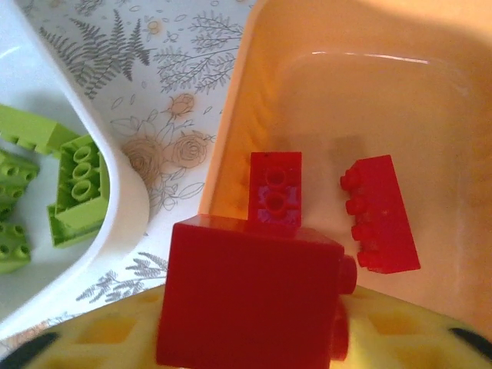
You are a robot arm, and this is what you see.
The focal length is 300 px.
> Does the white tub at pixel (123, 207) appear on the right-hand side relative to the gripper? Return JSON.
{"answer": false}
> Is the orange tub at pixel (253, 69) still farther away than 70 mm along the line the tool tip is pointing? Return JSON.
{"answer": true}
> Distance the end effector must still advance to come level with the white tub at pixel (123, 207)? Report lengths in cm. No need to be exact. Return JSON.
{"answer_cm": 7}
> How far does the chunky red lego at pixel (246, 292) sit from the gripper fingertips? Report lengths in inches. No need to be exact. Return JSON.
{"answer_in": 1}
